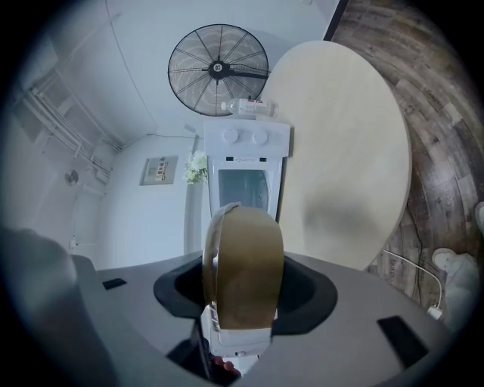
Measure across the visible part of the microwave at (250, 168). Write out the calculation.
True span ≈ 23.6 cm
Edges: (208, 167), (282, 169)
Span in the image = √((282 − 208)² + (169 − 167)²) = 74 px
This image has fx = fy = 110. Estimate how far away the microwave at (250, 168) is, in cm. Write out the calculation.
Distance = focal length × true span / span in the image = 110 × 23.6 / 74 = 35.1 cm
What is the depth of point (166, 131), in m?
1.480
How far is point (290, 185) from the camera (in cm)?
35.3
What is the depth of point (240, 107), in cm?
36.2
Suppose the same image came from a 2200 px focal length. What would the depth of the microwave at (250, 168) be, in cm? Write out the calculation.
Distance = focal length × true span / span in the image = 2200 × 23.6 / 74 = 701.6 cm
